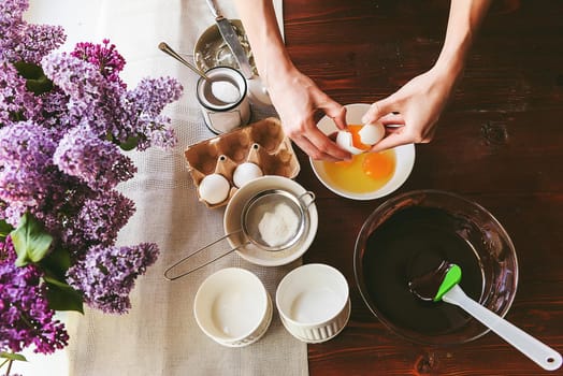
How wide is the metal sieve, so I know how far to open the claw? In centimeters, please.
8.2 centimeters
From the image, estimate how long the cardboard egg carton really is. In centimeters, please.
15.3 centimeters
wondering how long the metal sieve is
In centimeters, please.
23.5 centimeters
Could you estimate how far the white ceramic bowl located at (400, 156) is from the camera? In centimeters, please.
109.6 centimeters
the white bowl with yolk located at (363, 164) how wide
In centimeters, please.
14.2 centimeters
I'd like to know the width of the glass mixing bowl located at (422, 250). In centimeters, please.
22.4 centimeters
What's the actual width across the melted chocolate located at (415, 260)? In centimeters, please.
17.1 centimeters
